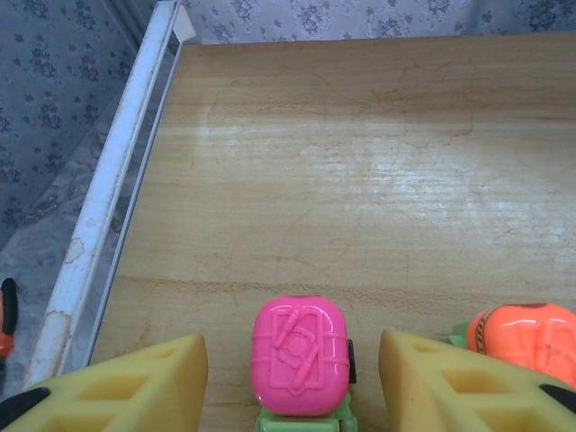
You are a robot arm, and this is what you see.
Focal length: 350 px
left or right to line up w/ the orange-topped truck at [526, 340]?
right
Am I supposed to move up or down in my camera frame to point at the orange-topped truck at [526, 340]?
up
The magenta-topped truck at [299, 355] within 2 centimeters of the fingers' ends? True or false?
true
